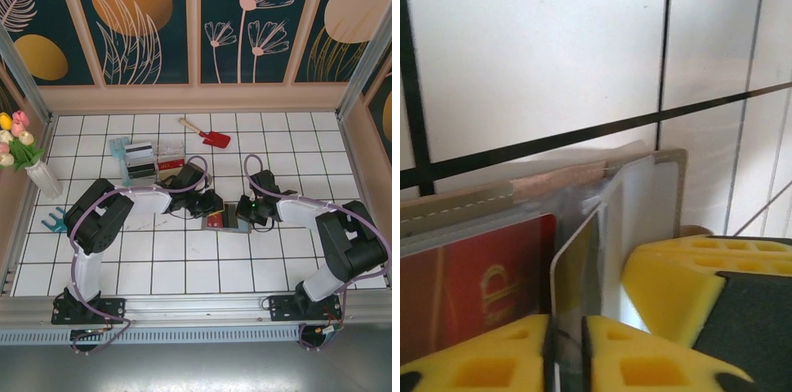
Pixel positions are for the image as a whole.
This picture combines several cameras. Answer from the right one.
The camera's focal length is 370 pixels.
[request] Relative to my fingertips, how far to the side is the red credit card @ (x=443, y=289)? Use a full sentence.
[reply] For the fingers to line up with the red credit card @ (x=443, y=289), the hand should shift 2.7 centimeters left.
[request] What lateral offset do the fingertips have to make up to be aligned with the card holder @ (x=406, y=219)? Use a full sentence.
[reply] The lateral move that lines the hand up with the card holder @ (x=406, y=219) is 3.3 centimeters left.
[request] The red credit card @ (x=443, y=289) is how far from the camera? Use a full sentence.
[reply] Seen from the camera, the red credit card @ (x=443, y=289) lies at a depth of 8.0 centimeters.
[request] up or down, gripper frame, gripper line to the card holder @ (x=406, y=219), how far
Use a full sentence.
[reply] In the tool frame, the up-or-down offset from the tool line to the card holder @ (x=406, y=219) is 3.5 centimeters up.
